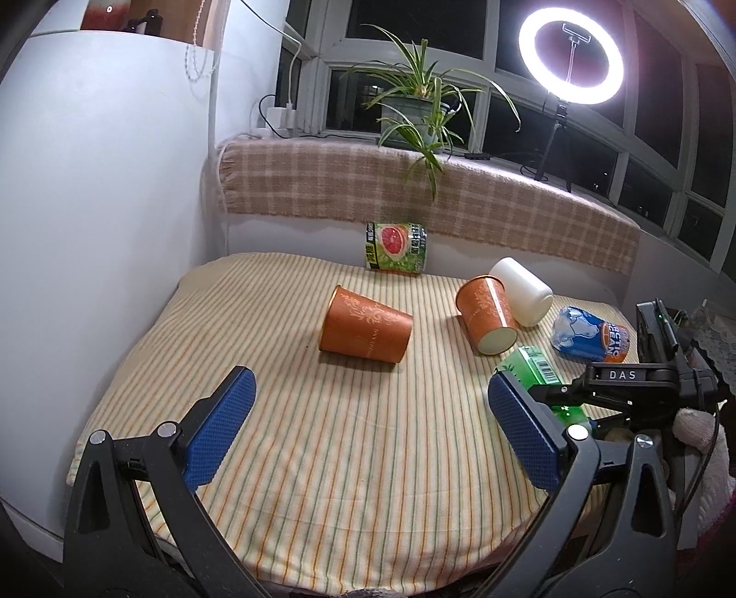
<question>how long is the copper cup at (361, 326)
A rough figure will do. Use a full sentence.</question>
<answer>The maximum extent of the copper cup at (361, 326) is roughly 0.08 m.</answer>
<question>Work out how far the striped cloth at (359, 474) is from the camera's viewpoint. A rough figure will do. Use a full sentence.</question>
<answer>Measured from the camera, the striped cloth at (359, 474) is 0.19 m away.</answer>
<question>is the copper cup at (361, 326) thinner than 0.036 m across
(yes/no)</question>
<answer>no</answer>
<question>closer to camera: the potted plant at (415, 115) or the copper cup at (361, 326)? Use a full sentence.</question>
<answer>In this photo, of the potted plant at (415, 115) and the copper cup at (361, 326), the one closer to the camera is the copper cup.</answer>
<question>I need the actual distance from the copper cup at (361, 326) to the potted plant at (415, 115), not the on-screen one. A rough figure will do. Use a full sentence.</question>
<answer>The copper cup at (361, 326) and the potted plant at (415, 115) are 0.45 m apart.</answer>
